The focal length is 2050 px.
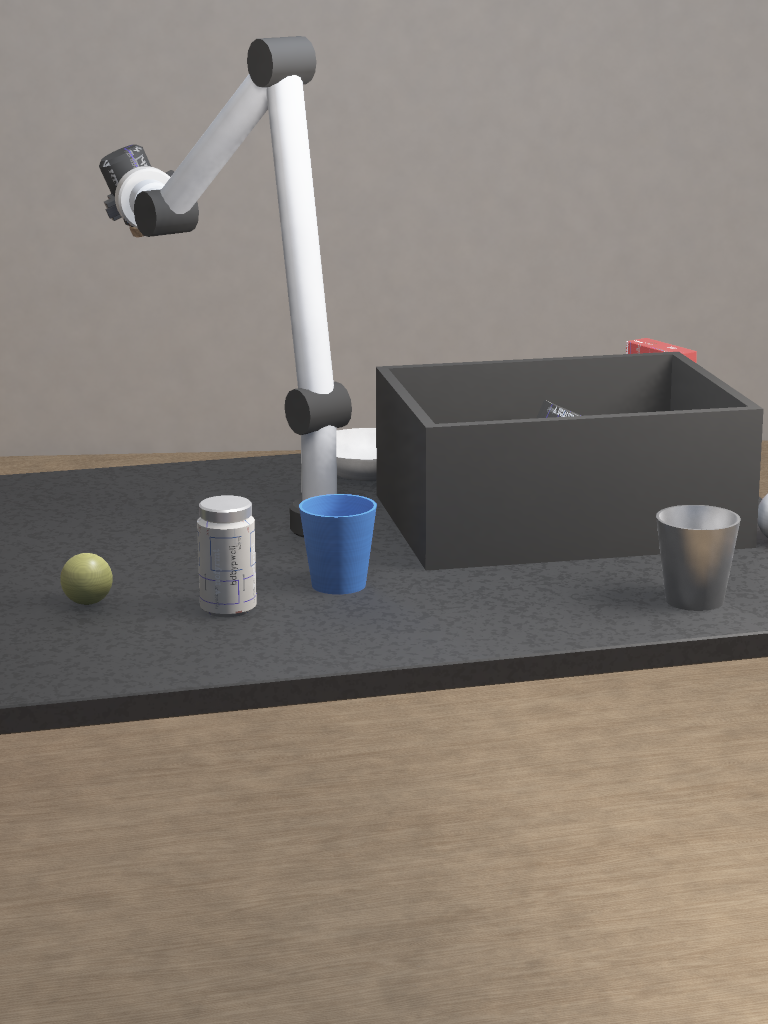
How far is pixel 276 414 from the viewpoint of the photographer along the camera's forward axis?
5.584m

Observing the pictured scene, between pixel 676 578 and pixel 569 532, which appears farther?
pixel 569 532

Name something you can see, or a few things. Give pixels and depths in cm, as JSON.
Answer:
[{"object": "cup", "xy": [696, 554], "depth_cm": 219.1}, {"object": "jar", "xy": [226, 556], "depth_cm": 218.1}]

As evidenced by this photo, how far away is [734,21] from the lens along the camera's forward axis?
17.527 ft

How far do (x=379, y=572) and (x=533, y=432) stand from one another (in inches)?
9.36

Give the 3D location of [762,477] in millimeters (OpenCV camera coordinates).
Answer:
(989, -90, 5349)

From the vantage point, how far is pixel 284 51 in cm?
234.7

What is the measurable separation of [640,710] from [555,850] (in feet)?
2.009

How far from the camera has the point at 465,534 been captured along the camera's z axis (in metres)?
2.347

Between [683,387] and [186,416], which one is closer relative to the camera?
[683,387]

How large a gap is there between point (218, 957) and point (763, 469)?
111.02 inches

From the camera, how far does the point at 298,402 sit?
2.424 m

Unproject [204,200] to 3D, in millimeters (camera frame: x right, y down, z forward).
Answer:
(-473, -821, 5397)

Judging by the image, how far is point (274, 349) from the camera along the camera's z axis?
217.70 inches

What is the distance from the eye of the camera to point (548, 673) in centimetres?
211.1

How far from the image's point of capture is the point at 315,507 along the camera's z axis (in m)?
2.306

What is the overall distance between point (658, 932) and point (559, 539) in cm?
94.8

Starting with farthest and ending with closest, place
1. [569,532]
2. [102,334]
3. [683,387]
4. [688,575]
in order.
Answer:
[102,334]
[683,387]
[569,532]
[688,575]
